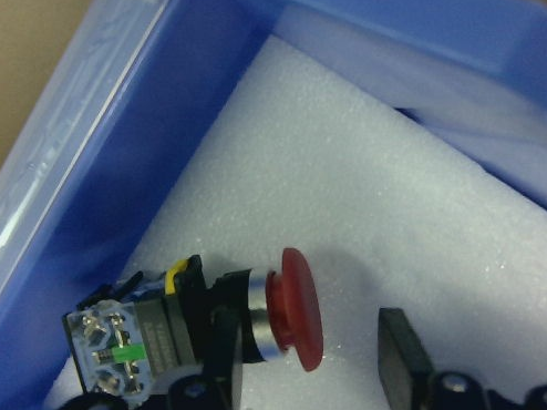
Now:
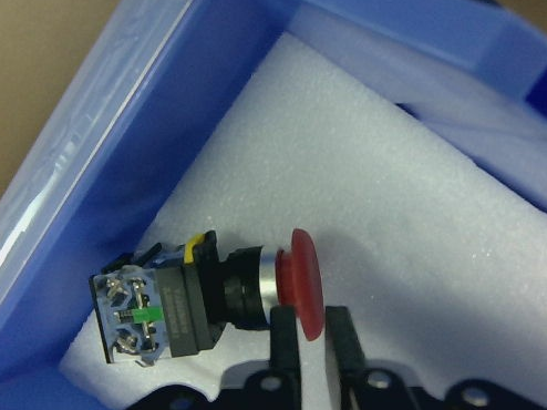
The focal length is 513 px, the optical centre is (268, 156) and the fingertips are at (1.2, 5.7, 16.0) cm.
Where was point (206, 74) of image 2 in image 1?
[186, 84]
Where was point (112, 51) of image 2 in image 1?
[85, 59]
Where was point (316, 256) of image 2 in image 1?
[311, 277]
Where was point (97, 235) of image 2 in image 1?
[75, 265]
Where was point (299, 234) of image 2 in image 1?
[290, 254]
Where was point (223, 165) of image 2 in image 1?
[210, 182]
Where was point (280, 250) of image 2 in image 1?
[271, 273]
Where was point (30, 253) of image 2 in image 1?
[1, 288]
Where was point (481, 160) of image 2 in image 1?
[490, 165]
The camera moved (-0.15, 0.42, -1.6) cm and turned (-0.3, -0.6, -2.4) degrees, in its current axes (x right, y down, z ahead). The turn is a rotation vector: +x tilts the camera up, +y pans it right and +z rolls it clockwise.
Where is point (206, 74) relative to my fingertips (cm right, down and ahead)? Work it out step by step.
In image 1: (186, 84)
Lens distortion: small
Corrected for the turn = (186, 84) rotated by (0.3, 0.6, 2.4) degrees = (195, 78)
Parallax in x = 195 − 206 = -11 px
Pixels from centre = 195 − 268 = -73 px
Depth = (focal length × move right − pixels from centre × move ahead) ÷ parallax = (513 × (-0.15) − (-73) × (-1.6)) ÷ (-11) = (-76.95 − 116.8) ÷ (-11) = -193.75 ÷ (-11) = 17.6 cm
Right of the camera = (x − centre x) × depth ÷ focal length = (206 − 268) × 17.6 ÷ 513 = -2.1 cm
Down from the camera = (y − centre y) × depth ÷ focal length = (74 − 156) × 17.6 ÷ 513 = -2.8 cm
From the fingertips = (right, down, depth) − fingertips = (-2.1, -2.8, 17.6) − (1.2, 5.7, 16.0) = (-3.3, -8.5, 1.6) cm
Between the fingers? no
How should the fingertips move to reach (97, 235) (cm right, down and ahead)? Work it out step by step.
In image 1: (75, 265)
Lens distortion: small
Corrected for the turn = (75, 265) rotated by (0.3, 0.6, 2.4) degrees = (77, 254)
Parallax in x = 77 − 97 = -20 px
Pixels from centre = 77 − 268 = -191 px
Depth = (focal length × move right − pixels from centre × move ahead) ÷ parallax = (513 × (-0.15) − (-191) × (-1.6)) ÷ (-20) = (-76.95 − 305.6) ÷ (-20) = -382.55 ÷ (-20) = 19.1 cm
Right of the camera = (x − centre x) × depth ÷ focal length = (97 − 268) × 19.1 ÷ 513 = -6.4 cm
Down from the camera = (y − centre y) × depth ÷ focal length = (235 − 156) × 19.1 ÷ 513 = 2.9 cm
From the fingertips = (right, down, depth) − fingertips = (-6.4, 2.9, 19.1) − (1.2, 5.7, 16.0) = (-7.6, -2.8, 3.1) cm
Between the fingers? no
